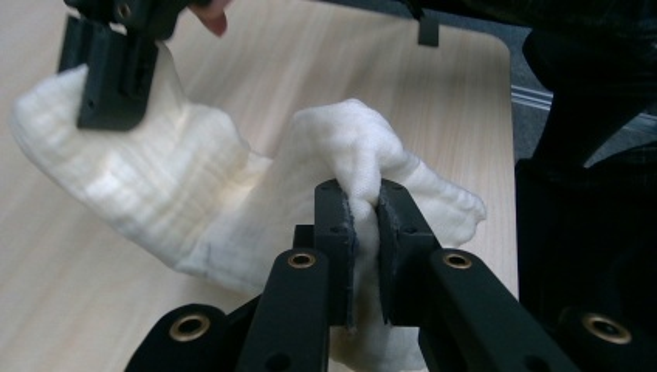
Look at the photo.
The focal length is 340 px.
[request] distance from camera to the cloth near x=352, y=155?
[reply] 3.9in.
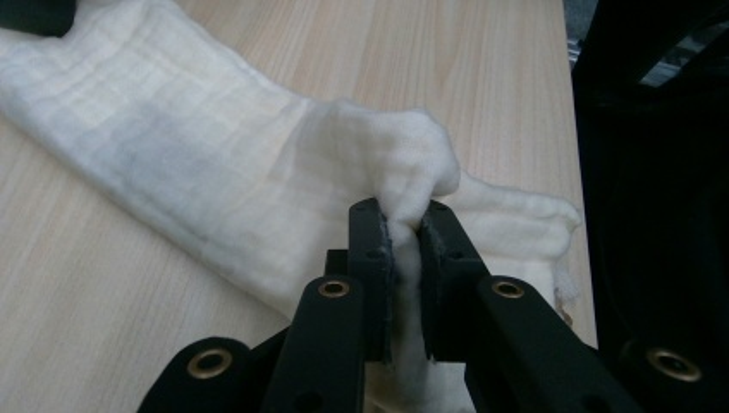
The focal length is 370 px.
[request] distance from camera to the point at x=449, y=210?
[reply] 3.9in.
